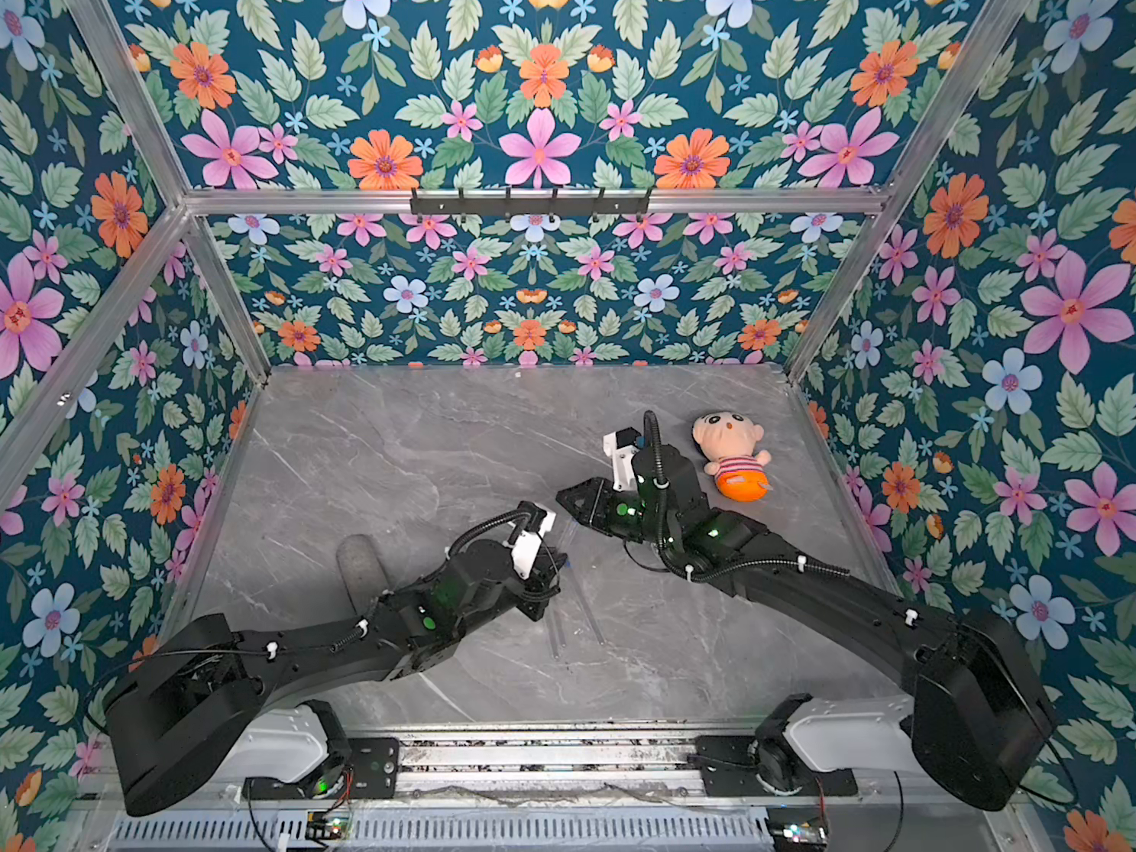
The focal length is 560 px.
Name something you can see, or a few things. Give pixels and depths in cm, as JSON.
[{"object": "grey oval stone", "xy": [360, 566], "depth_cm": 91.0}, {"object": "plush doll orange pants", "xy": [739, 484], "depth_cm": 97.5}, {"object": "metal hook rail", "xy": [420, 208], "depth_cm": 93.7}]
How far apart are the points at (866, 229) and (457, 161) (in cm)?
72.9
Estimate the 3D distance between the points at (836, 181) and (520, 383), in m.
0.668
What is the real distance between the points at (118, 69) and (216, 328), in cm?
45.4
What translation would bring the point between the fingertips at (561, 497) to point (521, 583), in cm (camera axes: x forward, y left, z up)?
-11.8, 6.3, -9.2
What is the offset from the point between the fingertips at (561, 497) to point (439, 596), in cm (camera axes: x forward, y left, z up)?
-18.1, 15.8, -8.8
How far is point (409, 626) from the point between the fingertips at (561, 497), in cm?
30.7
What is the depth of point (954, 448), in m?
0.851
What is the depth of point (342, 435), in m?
1.121
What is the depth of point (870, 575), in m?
0.953
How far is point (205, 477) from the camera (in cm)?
106.8
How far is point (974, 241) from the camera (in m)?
0.804
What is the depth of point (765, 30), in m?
0.771
